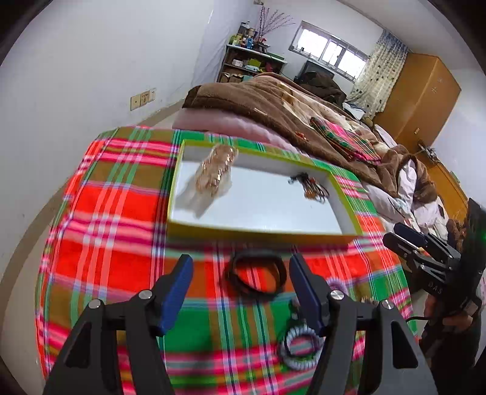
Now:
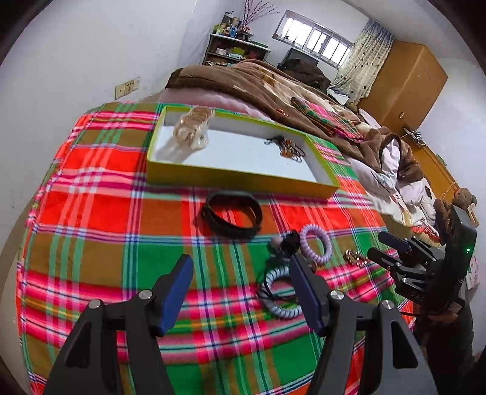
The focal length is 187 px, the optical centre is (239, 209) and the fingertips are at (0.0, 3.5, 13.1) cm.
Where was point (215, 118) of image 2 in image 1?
[237, 154]
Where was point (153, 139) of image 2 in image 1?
[172, 184]
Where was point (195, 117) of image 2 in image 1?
[217, 158]
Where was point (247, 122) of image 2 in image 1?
[271, 159]
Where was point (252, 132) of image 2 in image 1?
[275, 168]
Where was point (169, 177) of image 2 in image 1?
[191, 233]
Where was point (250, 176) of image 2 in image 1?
[275, 234]
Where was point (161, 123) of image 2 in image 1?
[180, 162]
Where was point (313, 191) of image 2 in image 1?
[335, 240]
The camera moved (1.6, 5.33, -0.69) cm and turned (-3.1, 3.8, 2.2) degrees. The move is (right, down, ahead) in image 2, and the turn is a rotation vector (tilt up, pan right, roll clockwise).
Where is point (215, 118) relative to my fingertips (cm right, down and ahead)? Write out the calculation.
In image 1: (237, 154)
Lens distortion: too large to triangulate
Depth by eye ≈ 29.3 cm
Right of the camera ≈ -4.2 cm
Down from the camera ≈ -15.7 cm
From the fingertips = (right, down, depth) - fingertips = (-4.2, -15.7, 29.3) - (0.0, 3.5, 13.1) = (-4.2, -19.2, 16.2) cm
Between the fingers? no
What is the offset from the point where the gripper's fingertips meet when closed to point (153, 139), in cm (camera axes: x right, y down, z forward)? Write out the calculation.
In image 1: (172, 184)
Lens distortion: too large to triangulate
Depth by eye ≈ 19.6 cm
Right of the camera ≈ -10.4 cm
Down from the camera ≈ -8.4 cm
From the fingertips = (right, down, depth) - fingertips = (-10.4, -8.4, 19.6) - (0.0, 3.5, 13.1) = (-10.4, -11.9, 6.5) cm
Between the fingers? no
